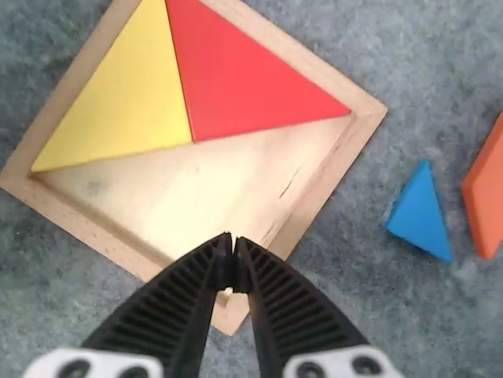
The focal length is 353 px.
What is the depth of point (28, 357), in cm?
16.2
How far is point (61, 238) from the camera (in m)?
0.159
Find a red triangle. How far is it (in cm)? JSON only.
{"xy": [236, 79], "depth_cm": 15.0}
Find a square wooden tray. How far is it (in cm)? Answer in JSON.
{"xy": [330, 169], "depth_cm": 15.3}
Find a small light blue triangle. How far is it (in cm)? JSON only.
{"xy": [420, 207], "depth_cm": 15.6}
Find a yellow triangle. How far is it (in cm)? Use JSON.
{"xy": [126, 103], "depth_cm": 14.8}
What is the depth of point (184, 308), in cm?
9.1
